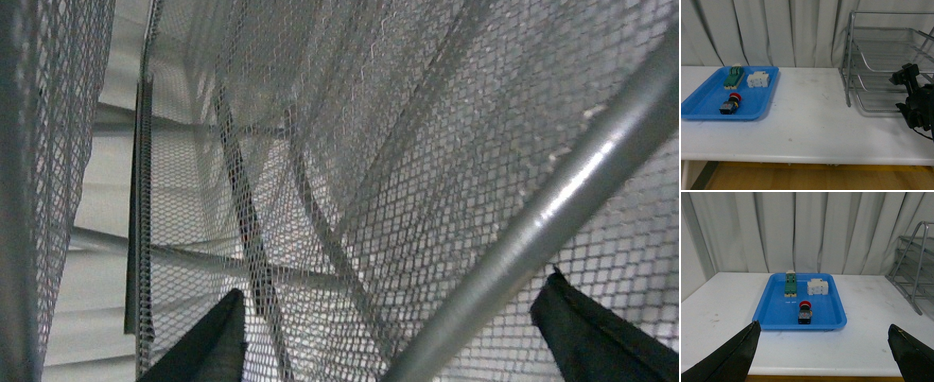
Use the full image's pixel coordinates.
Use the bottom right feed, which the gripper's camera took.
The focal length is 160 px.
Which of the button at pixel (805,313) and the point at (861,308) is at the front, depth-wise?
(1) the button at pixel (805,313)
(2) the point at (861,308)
1

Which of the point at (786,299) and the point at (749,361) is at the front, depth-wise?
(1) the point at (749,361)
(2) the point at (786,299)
1

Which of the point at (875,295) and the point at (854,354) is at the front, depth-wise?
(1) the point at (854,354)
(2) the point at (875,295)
1

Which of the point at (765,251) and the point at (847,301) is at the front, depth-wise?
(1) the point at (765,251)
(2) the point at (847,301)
2

